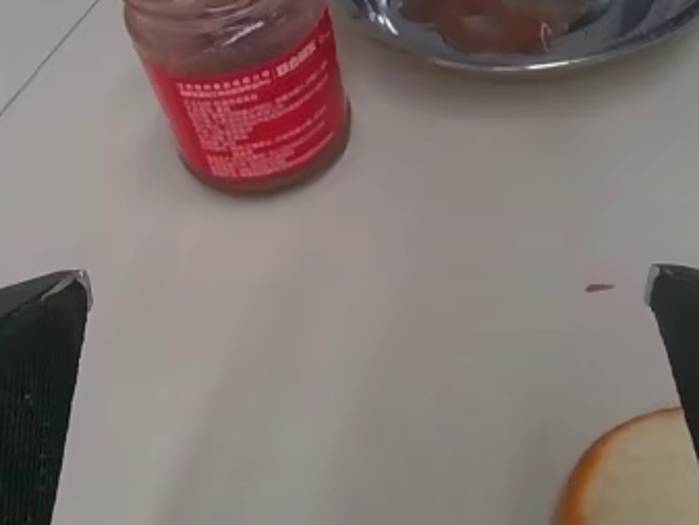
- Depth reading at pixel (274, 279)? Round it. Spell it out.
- Twenty-four centimetres
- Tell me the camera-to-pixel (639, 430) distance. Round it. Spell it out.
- Eighteen centimetres
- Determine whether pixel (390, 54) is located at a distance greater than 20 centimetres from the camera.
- Yes
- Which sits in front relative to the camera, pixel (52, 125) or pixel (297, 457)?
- Pixel (297, 457)
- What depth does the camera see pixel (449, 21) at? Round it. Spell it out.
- Thirty centimetres
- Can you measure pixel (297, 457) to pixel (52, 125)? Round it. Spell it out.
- Seventeen centimetres
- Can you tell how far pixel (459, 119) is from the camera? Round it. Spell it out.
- Twenty-seven centimetres
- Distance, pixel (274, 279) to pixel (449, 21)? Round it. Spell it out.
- Twelve centimetres
